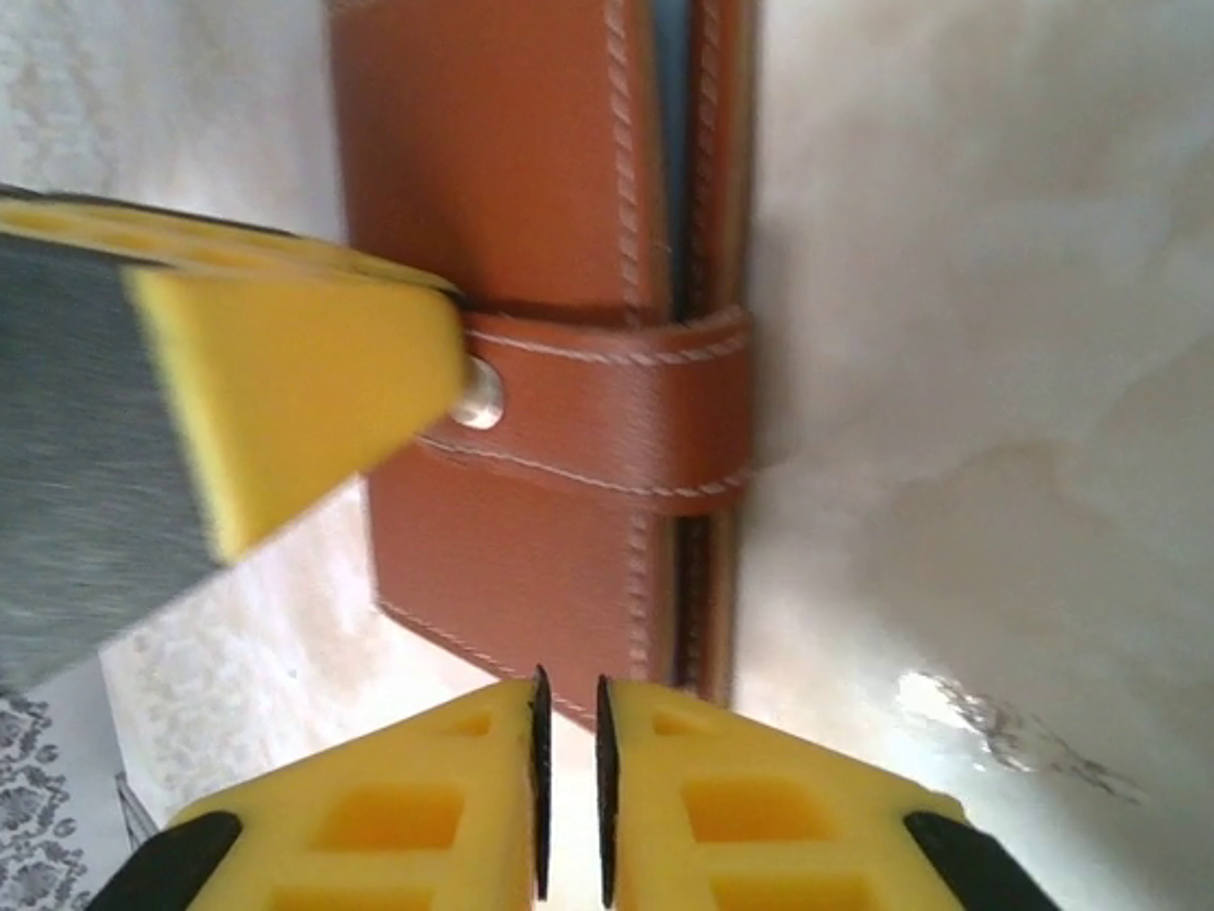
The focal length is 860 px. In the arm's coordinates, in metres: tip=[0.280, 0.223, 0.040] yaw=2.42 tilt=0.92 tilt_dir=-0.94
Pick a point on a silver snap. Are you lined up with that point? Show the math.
Silver snap: pixel (478, 410)
Going straight down, the gripper lands at: (727, 644)
Offset right in the picture ≈ -0.032 m
Offset up in the picture ≈ 0.026 m
Picture right, in the arm's axes = (cos(yaw), sin(yaw)) = (cos(2.42), sin(2.42)) = (-0.751, 0.661)
Picture up, in the arm's axes = (-sin(yaw), cos(yaw)) = (-0.661, -0.751)
Move = offset right × picture right + offset up × picture up = -0.032 × (-0.751, 0.661) + 0.026 × (-0.661, -0.751) = (0.007, -0.041) m
New position = tip + move = (0.280, 0.223) + (0.007, -0.041) = (0.287, 0.182) m
Distance to move = √(0.007² + (-0.041)²) = 0.042 m
Lined up (within 0.02 m)? 0.042 ≥ 0.02, so no
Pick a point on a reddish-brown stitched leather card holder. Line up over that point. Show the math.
Reddish-brown stitched leather card holder: pixel (556, 539)
Going straight down, the gripper lands at: (727, 644)
Offset right in the picture ≈ -0.021 m
Offset up in the picture ≈ 0.009 m
Picture right, in the arm's axes = (cos(yaw), sin(yaw)) = (cos(2.42), sin(2.42)) = (-0.751, 0.661)
Picture up, in the arm's axes = (-sin(yaw), cos(yaw)) = (-0.661, -0.751)
Move = offset right × picture right + offset up × picture up = -0.021 × (-0.751, 0.661) + 0.009 × (-0.661, -0.751) = (0.010, -0.021) m
New position = tip + move = (0.280, 0.223) + (0.010, -0.021) = (0.290, 0.202) m
Distance to move = √(0.010² + (-0.021)²) = 0.023 m
Lined up before the move (within 0.02 m)? 0.023 ≥ 0.02, so no
